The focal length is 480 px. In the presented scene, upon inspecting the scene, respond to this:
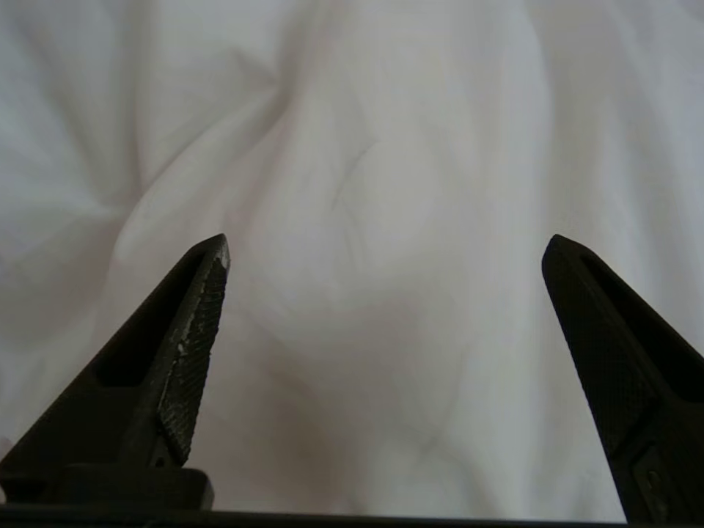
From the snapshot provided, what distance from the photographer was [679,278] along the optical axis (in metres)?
0.214

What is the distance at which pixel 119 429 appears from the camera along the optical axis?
0.234 ft

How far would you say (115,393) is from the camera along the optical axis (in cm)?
7.8

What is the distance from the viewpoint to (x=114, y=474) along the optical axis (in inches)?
2.49

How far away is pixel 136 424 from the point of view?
2.86 inches

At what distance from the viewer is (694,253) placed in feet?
0.705

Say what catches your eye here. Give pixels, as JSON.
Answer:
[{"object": "duvet", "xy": [388, 147]}]

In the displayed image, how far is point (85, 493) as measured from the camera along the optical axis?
0.197 feet

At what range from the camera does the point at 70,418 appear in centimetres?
7.2
